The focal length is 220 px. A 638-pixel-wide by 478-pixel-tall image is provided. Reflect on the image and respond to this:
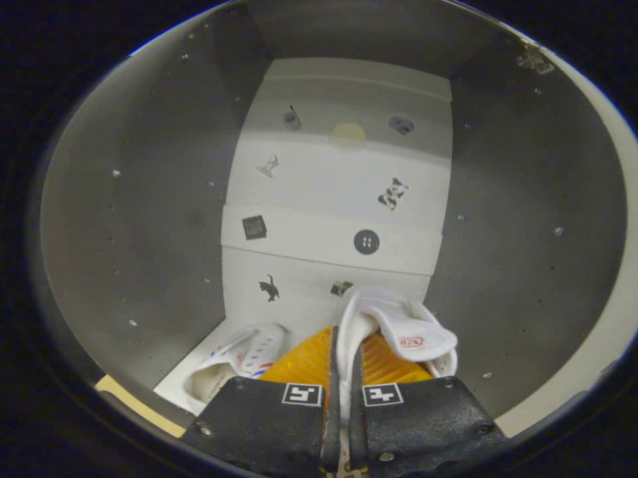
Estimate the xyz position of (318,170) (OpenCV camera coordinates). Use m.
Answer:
(-0.003, -0.115, 0.304)

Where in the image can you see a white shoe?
(398, 328)

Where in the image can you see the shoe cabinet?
(129, 219)

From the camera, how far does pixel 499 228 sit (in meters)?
0.156

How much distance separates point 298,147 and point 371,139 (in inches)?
4.35

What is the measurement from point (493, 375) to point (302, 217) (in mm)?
318

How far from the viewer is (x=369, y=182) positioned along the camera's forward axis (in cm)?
29.8

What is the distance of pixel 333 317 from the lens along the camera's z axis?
12.93 inches

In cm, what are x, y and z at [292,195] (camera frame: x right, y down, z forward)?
(-4.0, -7.3, 31.2)

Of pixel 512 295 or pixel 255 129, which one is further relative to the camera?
pixel 255 129

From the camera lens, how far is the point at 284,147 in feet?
0.999

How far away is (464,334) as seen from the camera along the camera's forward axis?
0.172 meters

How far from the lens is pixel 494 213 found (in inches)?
6.53

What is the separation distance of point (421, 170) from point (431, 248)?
137 millimetres

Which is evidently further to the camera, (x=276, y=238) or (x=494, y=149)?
(x=276, y=238)

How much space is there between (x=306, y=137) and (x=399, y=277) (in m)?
0.284

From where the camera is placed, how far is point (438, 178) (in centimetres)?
28.4

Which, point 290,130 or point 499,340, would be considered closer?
point 499,340

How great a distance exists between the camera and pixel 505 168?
0.476 feet
